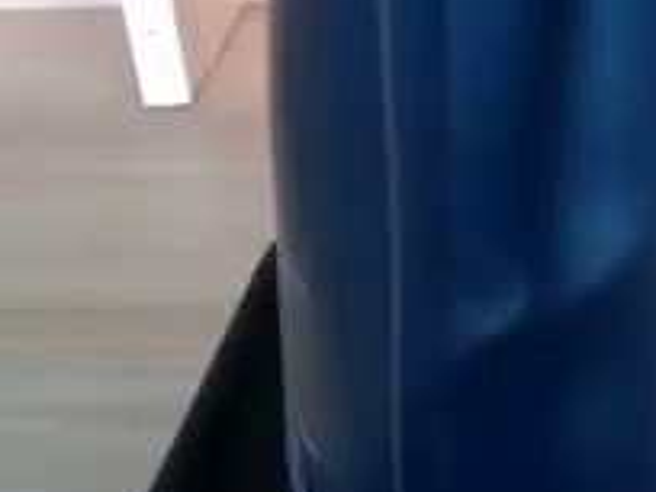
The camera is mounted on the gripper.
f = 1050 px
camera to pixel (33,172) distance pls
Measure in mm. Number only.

392

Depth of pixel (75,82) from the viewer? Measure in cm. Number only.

45.5

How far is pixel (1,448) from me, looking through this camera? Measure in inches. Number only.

10.6

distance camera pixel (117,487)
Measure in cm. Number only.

25.2

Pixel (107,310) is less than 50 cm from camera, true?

yes

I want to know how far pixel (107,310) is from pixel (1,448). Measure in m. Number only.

0.057

